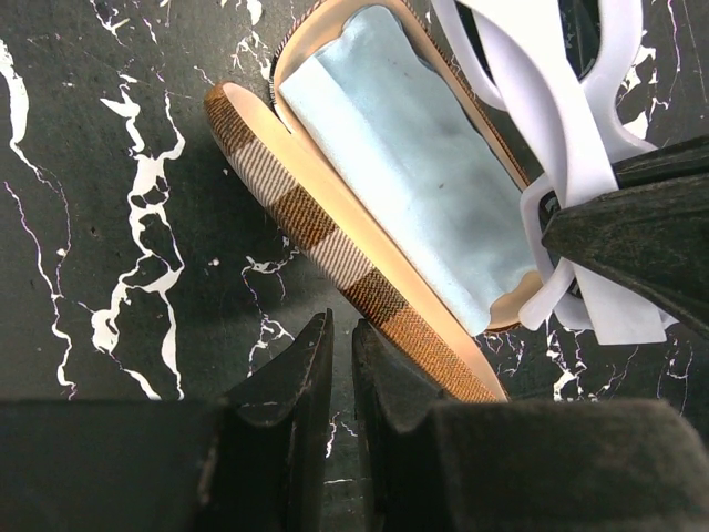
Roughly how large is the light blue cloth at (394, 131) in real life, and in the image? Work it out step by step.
Real size ≈ 13.6 cm
Opposite edges: (328, 44), (513, 288)
Size in the image = √((513 - 328)² + (288 - 44)²) = 306 px
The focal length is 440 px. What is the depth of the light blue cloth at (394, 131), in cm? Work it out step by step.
Distance from the camera = focal length × real size / size in the image = 440 × 13.6 / 306 = 19.6 cm
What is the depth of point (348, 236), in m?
0.122
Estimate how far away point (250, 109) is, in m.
0.118
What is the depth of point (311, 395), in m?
0.084
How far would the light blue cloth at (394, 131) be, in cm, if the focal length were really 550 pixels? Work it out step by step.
Distance from the camera = focal length × real size / size in the image = 550 × 13.6 / 306 = 24.4 cm
